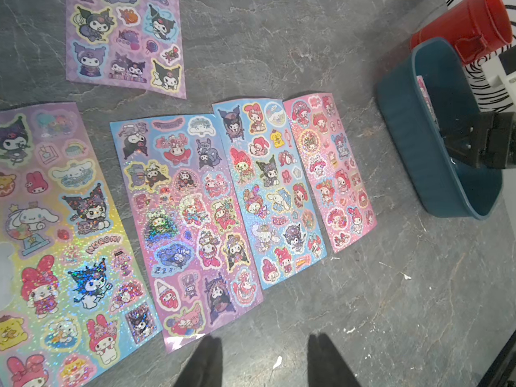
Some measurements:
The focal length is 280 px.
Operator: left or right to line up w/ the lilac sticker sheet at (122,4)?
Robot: Left
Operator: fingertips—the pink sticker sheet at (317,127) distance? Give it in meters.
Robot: 0.27 meters
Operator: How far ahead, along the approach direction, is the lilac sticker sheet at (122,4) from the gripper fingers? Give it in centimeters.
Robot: 21 centimeters
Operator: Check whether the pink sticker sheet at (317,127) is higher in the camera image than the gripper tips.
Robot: Yes
